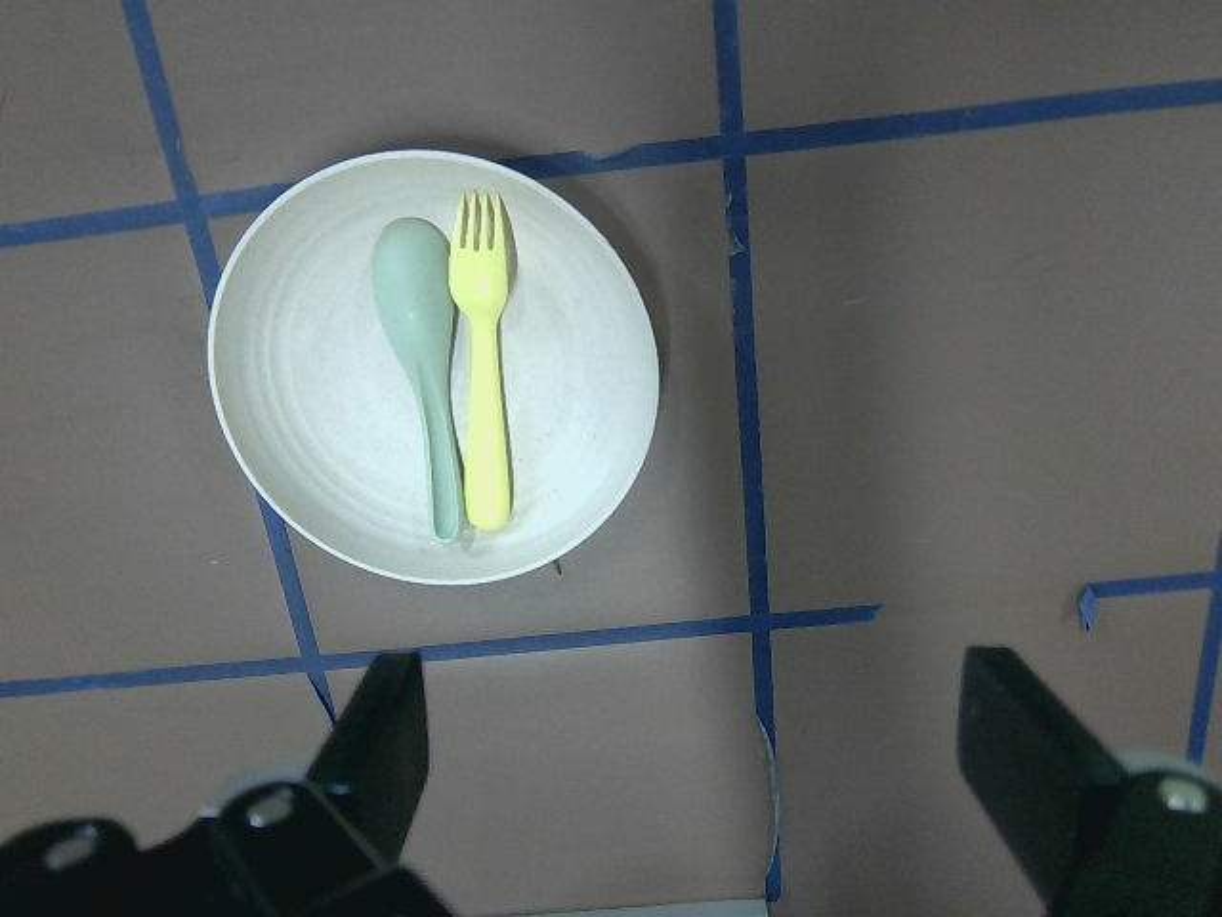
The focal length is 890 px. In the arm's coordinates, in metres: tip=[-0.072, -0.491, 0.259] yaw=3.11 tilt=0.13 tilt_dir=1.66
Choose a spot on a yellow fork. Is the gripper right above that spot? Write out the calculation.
Yellow fork: pixel (482, 234)
Where the gripper would land: (654, 357)
Error right in the picture ≈ -0.074 m
Error up in the picture ≈ 0.055 m
Picture right, in the arm's axes = (cos(yaw), sin(yaw)) = (cos(3.11), sin(3.11)) = (-1.000, 0.032)
Picture up, in the arm's axes = (-sin(yaw), cos(yaw)) = (-0.032, -1.000)
Move = error right * picture right + error up * picture up = -0.074 * (-1.000, 0.032) + 0.055 * (-0.032, -1.000) = (0.072, -0.057) m
Goal = tip + move = (-0.072, -0.491) + (0.072, -0.057) = (0.000, -0.548) m
Distance to move = sqrt(0.072^2 + (-0.057)^2) = 0.092 m
Lined up (within 0.02 m)? 0.092 >= 0.02, so no
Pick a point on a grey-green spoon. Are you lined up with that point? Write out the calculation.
Grey-green spoon: pixel (413, 249)
Where the gripper would land: (654, 357)
Error right in the picture ≈ -0.106 m
Error up in the picture ≈ 0.048 m
Picture right, in the arm's axes = (cos(yaw), sin(yaw)) = (cos(3.11), sin(3.11)) = (-1.000, 0.032)
Picture up, in the arm's axes = (-sin(yaw), cos(yaw)) = (-0.032, -1.000)
Move = error right * picture right + error up * picture up = -0.106 * (-1.000, 0.032) + 0.048 * (-0.032, -1.000) = (0.104, -0.051) m
Goal = tip + move = (-0.072, -0.491) + (0.104, -0.051) = (0.032, -0.542) m
Distance to move = sqrt(0.104^2 + (-0.051)^2) = 0.116 m
Lined up (within 0.02 m)? 0.116 >= 0.02, so no
